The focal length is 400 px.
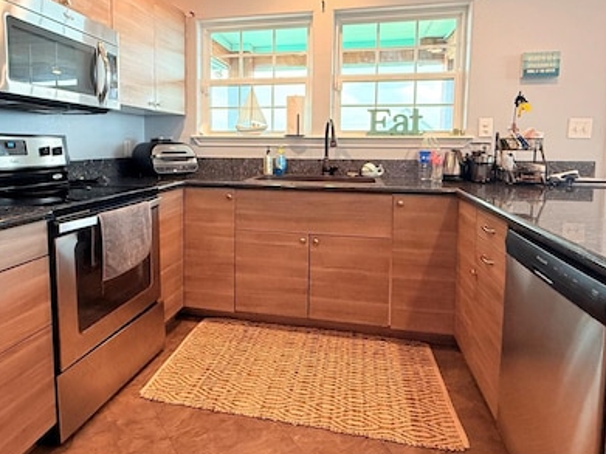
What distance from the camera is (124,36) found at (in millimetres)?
2068

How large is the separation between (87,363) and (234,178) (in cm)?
164

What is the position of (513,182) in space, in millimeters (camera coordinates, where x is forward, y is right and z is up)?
(2385, 1174, 278)

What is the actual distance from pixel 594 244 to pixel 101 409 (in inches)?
72.3

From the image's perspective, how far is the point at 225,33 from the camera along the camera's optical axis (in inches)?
114

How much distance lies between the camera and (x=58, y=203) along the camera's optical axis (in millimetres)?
1434

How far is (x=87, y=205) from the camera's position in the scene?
1504mm

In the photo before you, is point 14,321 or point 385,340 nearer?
point 14,321

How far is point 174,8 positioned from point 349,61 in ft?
4.26

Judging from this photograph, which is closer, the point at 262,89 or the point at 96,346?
the point at 96,346

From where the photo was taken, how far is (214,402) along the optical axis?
182 centimetres

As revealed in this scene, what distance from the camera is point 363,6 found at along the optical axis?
2.63m

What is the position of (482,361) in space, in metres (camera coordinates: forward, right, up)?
(1.84, 0.73, -0.54)

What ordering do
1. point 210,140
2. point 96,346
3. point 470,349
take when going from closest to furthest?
point 96,346, point 470,349, point 210,140

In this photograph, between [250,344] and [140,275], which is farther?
[250,344]

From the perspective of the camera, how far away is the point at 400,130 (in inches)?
112

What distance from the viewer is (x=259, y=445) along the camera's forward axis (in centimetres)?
161

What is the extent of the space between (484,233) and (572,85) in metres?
1.51

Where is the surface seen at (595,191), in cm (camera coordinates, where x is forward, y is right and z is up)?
(211, 142, 20)

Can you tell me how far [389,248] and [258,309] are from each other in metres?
0.87

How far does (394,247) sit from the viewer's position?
7.60 ft

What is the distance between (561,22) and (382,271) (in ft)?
6.26

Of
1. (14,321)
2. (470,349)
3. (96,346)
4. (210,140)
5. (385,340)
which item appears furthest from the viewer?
(210,140)
